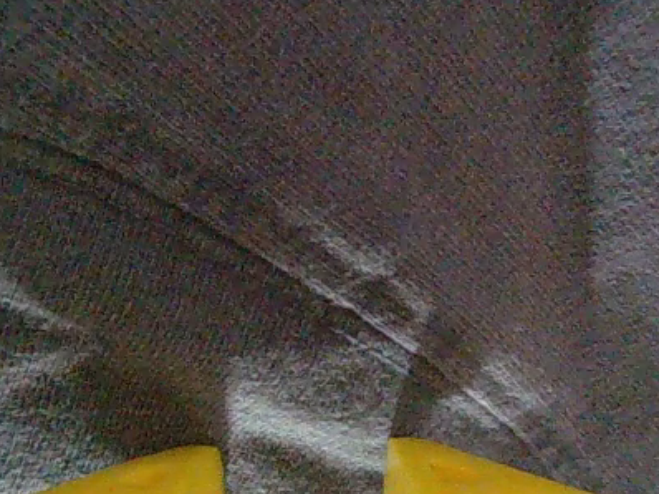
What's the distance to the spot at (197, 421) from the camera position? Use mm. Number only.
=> 85
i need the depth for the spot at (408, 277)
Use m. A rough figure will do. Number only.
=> 0.09
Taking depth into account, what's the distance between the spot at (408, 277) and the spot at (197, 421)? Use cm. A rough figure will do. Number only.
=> 3
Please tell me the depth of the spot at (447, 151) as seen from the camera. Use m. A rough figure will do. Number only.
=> 0.08
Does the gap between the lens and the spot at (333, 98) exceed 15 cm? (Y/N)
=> N
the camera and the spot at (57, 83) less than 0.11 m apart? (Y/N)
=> Y
